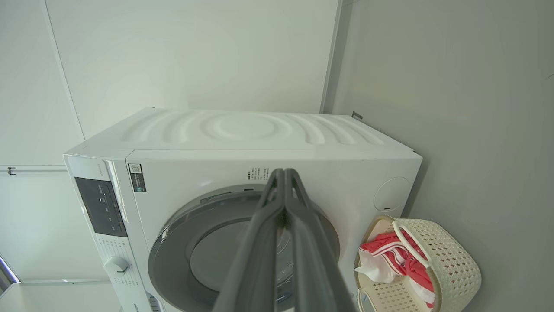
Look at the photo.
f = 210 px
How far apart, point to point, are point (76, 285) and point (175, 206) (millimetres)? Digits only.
1433
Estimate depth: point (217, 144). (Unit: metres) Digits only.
0.506
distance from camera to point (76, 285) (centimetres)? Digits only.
125.7
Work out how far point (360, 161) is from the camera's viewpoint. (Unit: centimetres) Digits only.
45.9
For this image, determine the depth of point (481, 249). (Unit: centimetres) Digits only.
39.9
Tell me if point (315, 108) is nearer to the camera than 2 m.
Yes.
